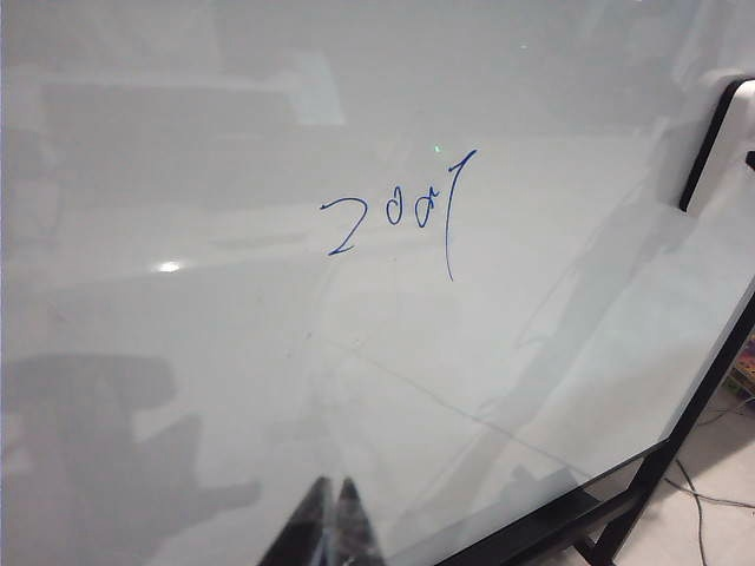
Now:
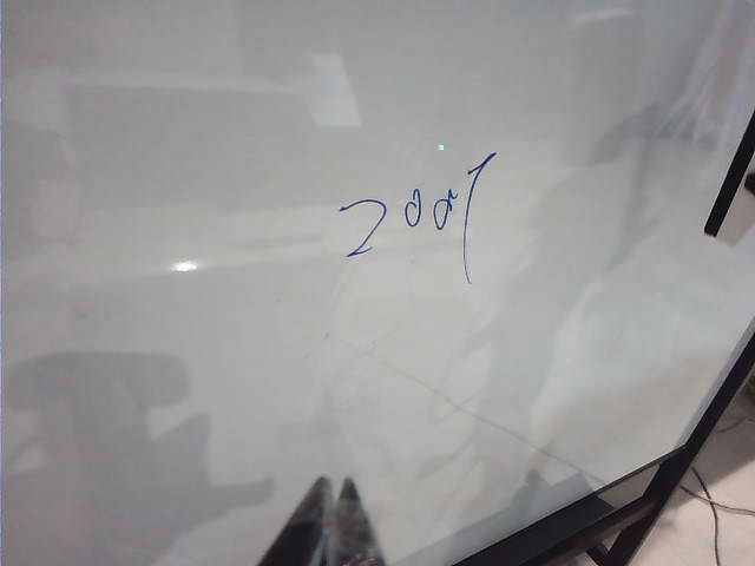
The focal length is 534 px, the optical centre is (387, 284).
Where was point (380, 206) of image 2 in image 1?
[361, 205]
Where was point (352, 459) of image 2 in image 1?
[340, 459]
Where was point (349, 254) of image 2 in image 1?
[331, 252]
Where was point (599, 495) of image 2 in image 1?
[585, 489]
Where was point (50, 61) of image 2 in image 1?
[27, 62]
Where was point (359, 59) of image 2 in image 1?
[339, 58]
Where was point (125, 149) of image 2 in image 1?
[105, 149]
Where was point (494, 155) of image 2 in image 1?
[475, 152]
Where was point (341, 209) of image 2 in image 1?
[322, 207]
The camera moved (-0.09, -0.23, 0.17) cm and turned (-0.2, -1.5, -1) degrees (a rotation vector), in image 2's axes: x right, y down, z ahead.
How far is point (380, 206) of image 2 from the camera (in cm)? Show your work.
In image 1: (361, 205)
Lens distortion: small
Corrected for the turn = (361, 205) rotated by (0.2, 1.5, 1) degrees = (376, 203)
Shift in x = 376 - 380 = -4 px, too small to triangulate
Estimated depth ≈ 27.8 cm
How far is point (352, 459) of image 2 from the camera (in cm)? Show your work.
In image 1: (340, 459)
Lens distortion: small
Corrected for the turn = (340, 459) rotated by (0.2, 1.5, 1) degrees = (351, 456)
Shift in y = 456 - 459 = -3 px, too small to triangulate
Estimated depth ≈ 36.0 cm
